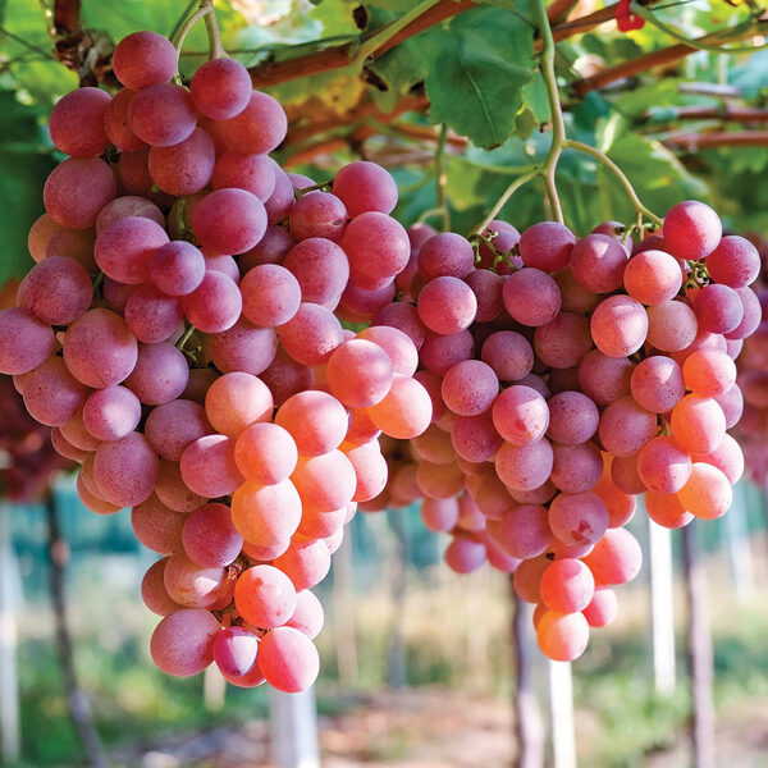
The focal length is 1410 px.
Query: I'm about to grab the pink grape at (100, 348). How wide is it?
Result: 2.1 centimeters.
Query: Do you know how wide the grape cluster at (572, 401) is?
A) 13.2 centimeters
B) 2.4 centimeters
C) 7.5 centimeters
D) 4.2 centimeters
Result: A
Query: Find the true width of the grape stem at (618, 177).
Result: 0.3 centimeters.
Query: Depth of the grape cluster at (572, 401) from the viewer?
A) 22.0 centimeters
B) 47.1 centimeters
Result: B
